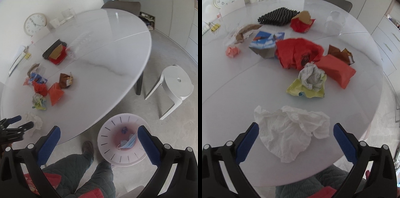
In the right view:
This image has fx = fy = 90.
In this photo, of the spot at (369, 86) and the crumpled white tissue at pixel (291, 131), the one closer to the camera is the crumpled white tissue at pixel (291, 131).
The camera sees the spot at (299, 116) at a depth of 123mm.
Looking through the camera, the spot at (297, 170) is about 120mm away.
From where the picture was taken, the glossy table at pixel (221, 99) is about 138mm away.
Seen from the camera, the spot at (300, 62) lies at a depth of 138mm.
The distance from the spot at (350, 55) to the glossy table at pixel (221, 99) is 292mm.
